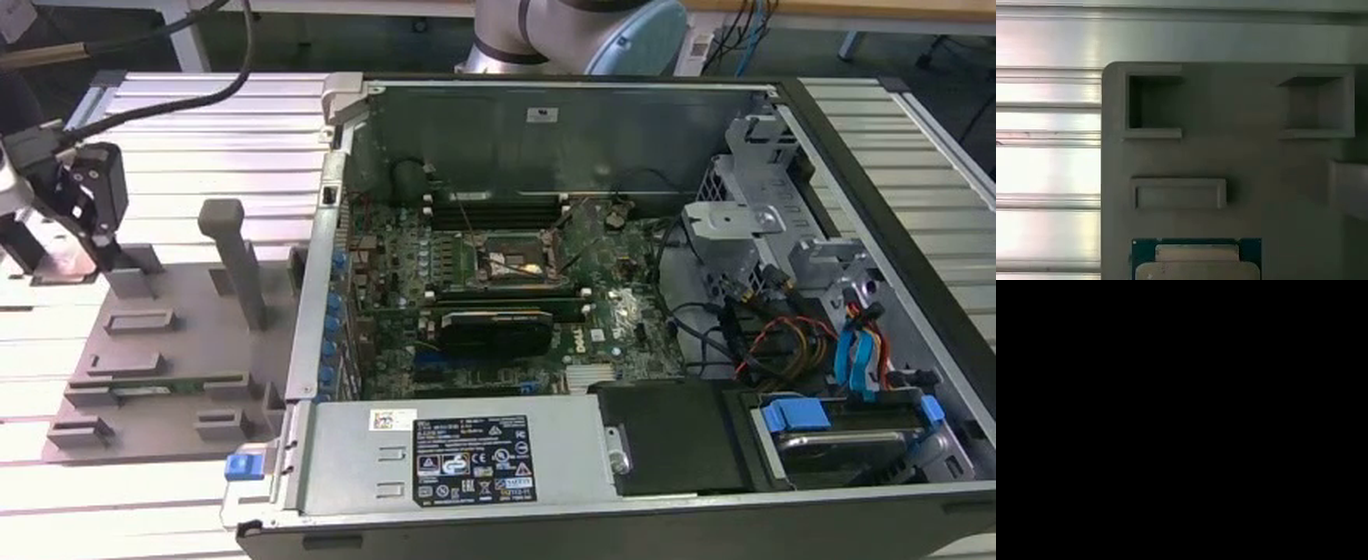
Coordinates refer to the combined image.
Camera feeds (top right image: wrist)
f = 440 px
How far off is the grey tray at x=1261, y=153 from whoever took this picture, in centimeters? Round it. The grey tray at x=1261, y=153 has a depth from the camera of 27 centimeters.
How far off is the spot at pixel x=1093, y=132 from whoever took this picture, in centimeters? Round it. The spot at pixel x=1093, y=132 has a depth from the camera of 27 centimeters.
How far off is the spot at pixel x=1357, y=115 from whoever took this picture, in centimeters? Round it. The spot at pixel x=1357, y=115 has a depth from the camera of 28 centimeters.
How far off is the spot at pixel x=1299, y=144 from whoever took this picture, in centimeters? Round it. The spot at pixel x=1299, y=144 has a depth from the camera of 27 centimeters.
